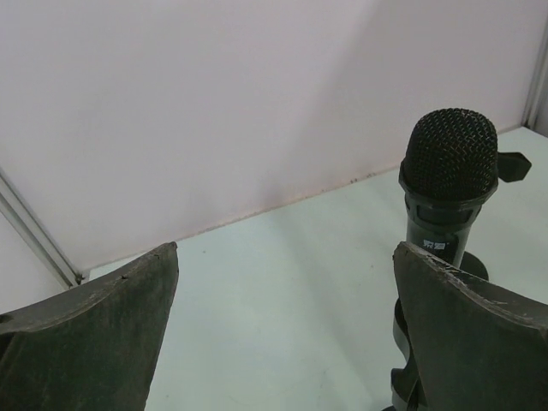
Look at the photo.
Input: depth of point (216, 229)
Give it in centimetres. A rough figure will do.
Output: 82
Input: Which sits further from the lens, point (479, 299) or point (11, 360)?
Output: point (479, 299)
Input: Is point (425, 136) or point (352, 44) the nearer one?
Output: point (425, 136)
Input: Where along the depth axis is point (151, 104), counting from the camera, in centimetres? A rough figure will do.
Output: 66
Input: Has point (471, 55) got more than 100 centimetres of space between it and the camera?
Output: no
Input: How far is point (471, 55) to point (479, 299), in centimetres? A rough figure will do.
Output: 89
